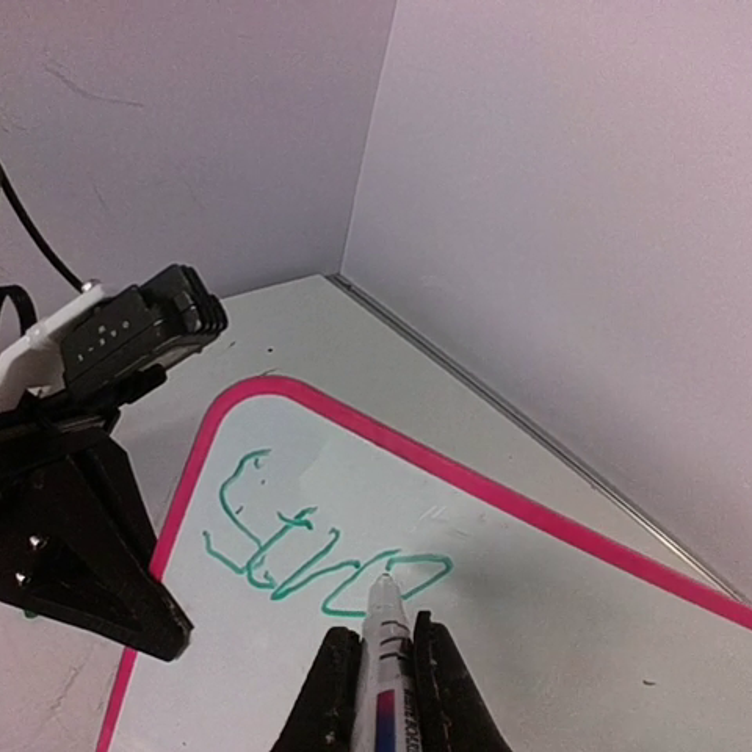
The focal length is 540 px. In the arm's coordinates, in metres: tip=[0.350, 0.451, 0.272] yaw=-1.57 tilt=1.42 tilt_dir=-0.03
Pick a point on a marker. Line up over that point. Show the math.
Marker: at (386, 727)
Spot straight below the gripper: (395, 647)
Gap right in the picture ~ -0.007 m
Gap up in the picture ~ -0.024 m
Picture right, in the arm's axes = (cos(yaw), sin(yaw)) = (cos(-1.57), sin(-1.57)) = (0.001, -1.000)
Picture up, in the arm's axes = (-sin(yaw), cos(yaw)) = (1.000, 0.001)
Move = gap right * picture right + gap up * picture up = -0.007 * (0.001, -1.000) + (-0.024) * (1.000, 0.001) = (-0.024, 0.007) m
Target = tip + move = (0.350, 0.451) + (-0.024, 0.007) = (0.326, 0.458) m
Distance to move = sqrt((-0.024)**2 + 0.007**2) = 0.025 m
Lined up to begin with (within 0.02 m)? 0.025 >= 0.02, so no
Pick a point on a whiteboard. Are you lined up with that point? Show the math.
Whiteboard: at (599, 650)
Spot straight below the gripper: (395, 647)
Gap right in the picture ~ 0.078 m
Gap up in the picture ~ 0.023 m
Picture right, in the arm's axes = (cos(yaw), sin(yaw)) = (cos(-1.57), sin(-1.57)) = (0.001, -1.000)
Picture up, in the arm's axes = (-sin(yaw), cos(yaw)) = (1.000, 0.001)
Move = gap right * picture right + gap up * picture up = 0.078 * (0.001, -1.000) + 0.023 * (1.000, 0.001) = (0.023, -0.078) m
Target = tip + move = (0.350, 0.451) + (0.023, -0.078) = (0.373, 0.373) m
Distance to move = sqrt(0.023**2 + (-0.078)**2) = 0.081 m
Lined up (within 0.02 m)? 0.081 >= 0.02, so no
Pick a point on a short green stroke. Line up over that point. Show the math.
Short green stroke: at (317, 567)
Spot straight below the gripper: (395, 647)
Gap right in the picture ~ -0.013 m
Gap up in the picture ~ 0.053 m
Picture right, in the arm's axes = (cos(yaw), sin(yaw)) = (cos(-1.57), sin(-1.57)) = (0.001, -1.000)
Picture up, in the arm's axes = (-sin(yaw), cos(yaw)) = (1.000, 0.001)
Move = gap right * picture right + gap up * picture up = -0.013 * (0.001, -1.000) + 0.053 * (1.000, 0.001) = (0.053, 0.013) m
Target = tip + move = (0.350, 0.451) + (0.053, 0.013) = (0.403, 0.464) m
Distance to move = sqrt(0.053**2 + 0.013**2) = 0.055 m
Lined up to begin with (within 0.02 m)? 0.055 >= 0.02, so no
